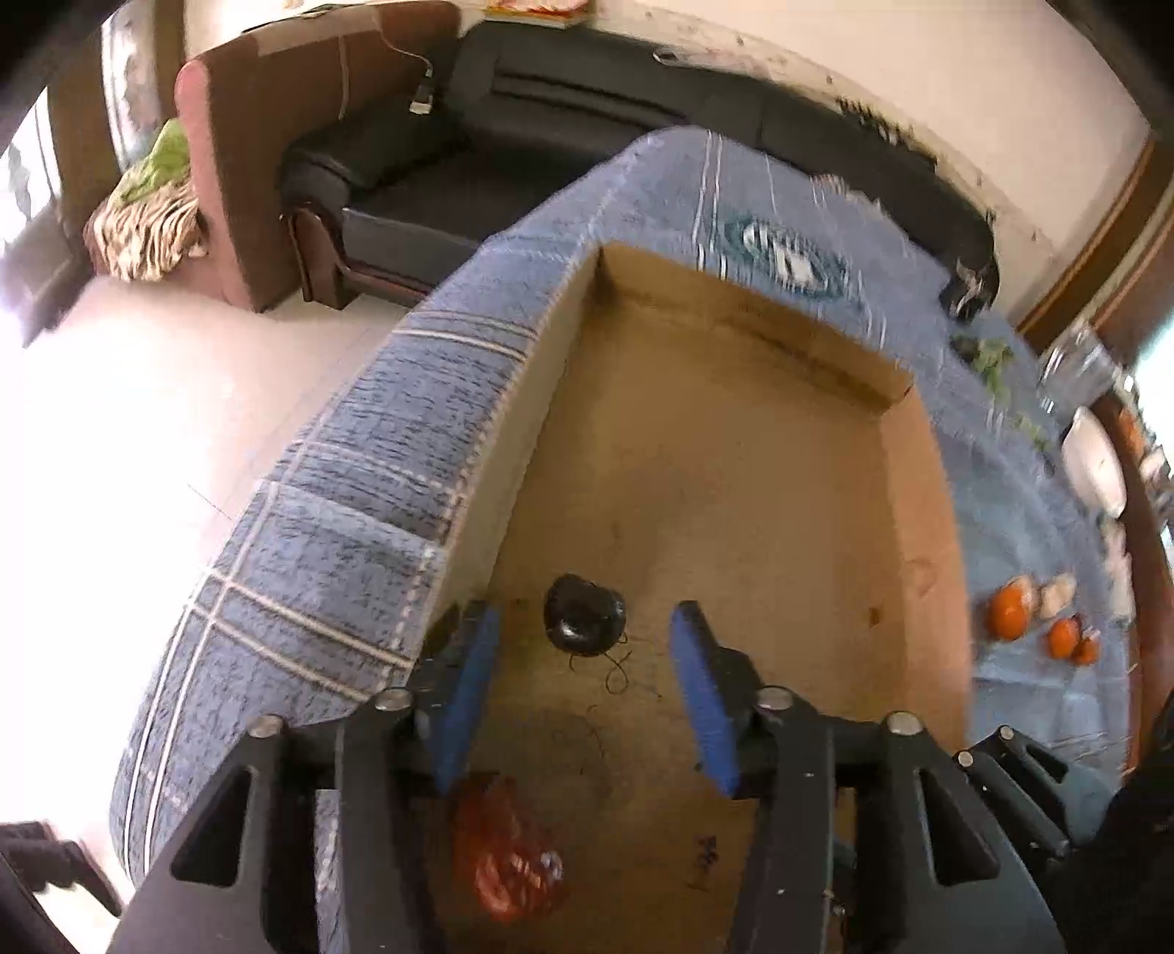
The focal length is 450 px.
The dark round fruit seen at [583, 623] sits one hundred thirty millimetres from the camera.
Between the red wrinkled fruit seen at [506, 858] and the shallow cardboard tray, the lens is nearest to the red wrinkled fruit.
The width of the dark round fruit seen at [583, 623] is twenty-six millimetres.
